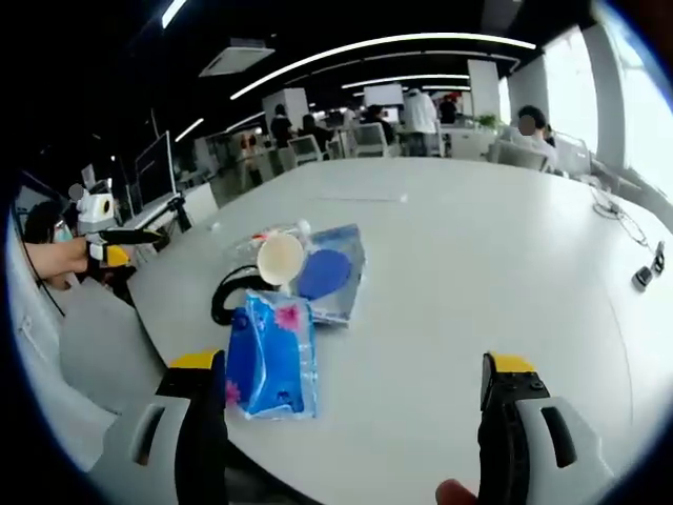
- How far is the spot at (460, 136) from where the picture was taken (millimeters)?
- About 2434 mm.
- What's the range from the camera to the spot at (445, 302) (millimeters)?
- About 263 mm.
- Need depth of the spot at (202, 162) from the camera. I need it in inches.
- About 156.3 in.
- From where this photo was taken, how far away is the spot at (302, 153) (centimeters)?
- About 304.8 cm.
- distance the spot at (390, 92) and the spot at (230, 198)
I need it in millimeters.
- About 3596 mm.
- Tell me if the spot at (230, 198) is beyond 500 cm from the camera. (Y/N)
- N.
